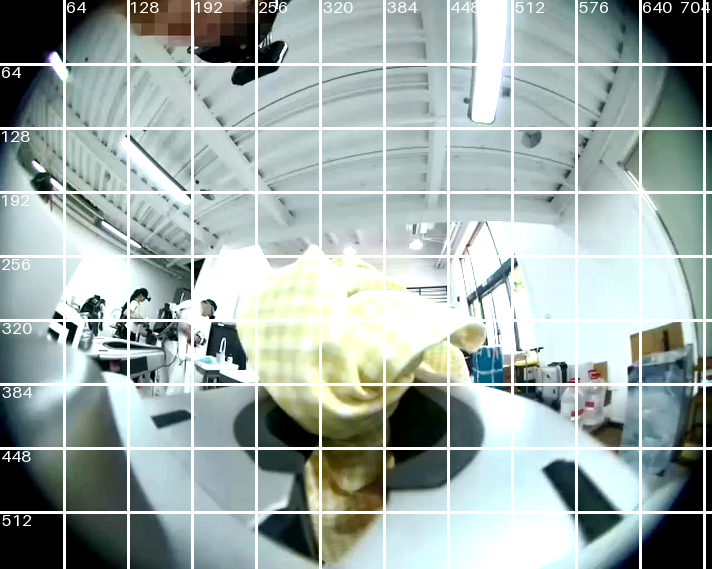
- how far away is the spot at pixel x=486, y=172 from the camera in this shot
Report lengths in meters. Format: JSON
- {"result_m": 1.46}
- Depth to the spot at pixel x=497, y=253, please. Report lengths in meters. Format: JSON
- {"result_m": 3.77}
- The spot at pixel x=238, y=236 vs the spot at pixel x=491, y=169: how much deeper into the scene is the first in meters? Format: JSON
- {"result_m": 1.22}
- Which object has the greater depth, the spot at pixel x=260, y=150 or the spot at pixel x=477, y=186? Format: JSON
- {"result": "spot at pixel x=477, y=186"}
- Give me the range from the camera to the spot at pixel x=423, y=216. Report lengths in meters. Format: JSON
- {"result_m": 1.93}
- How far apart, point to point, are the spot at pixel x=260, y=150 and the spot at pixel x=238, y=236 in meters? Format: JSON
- {"result_m": 1.78}
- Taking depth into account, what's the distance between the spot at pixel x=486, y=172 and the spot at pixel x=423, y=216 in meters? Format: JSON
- {"result_m": 0.95}
